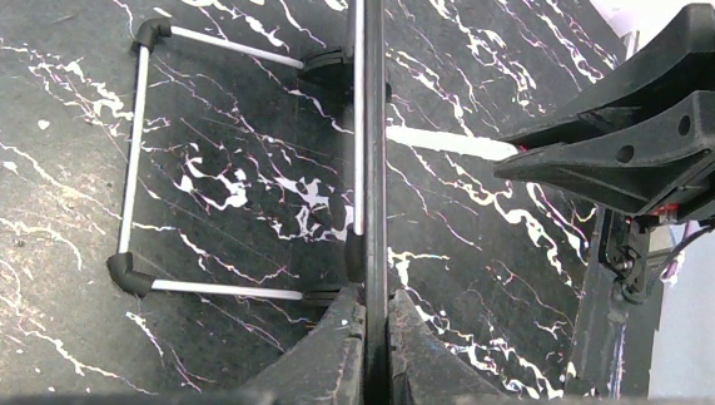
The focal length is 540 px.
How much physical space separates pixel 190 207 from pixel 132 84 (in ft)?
0.25

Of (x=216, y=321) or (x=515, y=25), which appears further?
(x=515, y=25)

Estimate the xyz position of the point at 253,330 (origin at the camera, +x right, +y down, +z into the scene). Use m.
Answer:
(-0.058, 0.072, 0.305)

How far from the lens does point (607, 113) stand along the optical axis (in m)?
0.25

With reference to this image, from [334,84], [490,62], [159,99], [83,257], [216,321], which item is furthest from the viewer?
[490,62]

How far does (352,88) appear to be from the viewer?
15.41 inches

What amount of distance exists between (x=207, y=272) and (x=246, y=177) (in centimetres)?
6.4

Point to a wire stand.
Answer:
[133,153]

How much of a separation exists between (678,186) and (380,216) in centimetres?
17.2

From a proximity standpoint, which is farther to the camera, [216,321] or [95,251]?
[216,321]

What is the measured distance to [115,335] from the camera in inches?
10.47

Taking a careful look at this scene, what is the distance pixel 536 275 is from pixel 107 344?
343 millimetres

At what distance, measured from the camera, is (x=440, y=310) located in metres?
0.39

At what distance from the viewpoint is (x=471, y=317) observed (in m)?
0.41

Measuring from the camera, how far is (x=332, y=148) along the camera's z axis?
0.38m

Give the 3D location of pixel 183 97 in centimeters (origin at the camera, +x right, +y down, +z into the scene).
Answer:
(-10.1, -6.1, 32.5)

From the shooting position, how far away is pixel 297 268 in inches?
13.13

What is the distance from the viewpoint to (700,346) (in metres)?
0.60
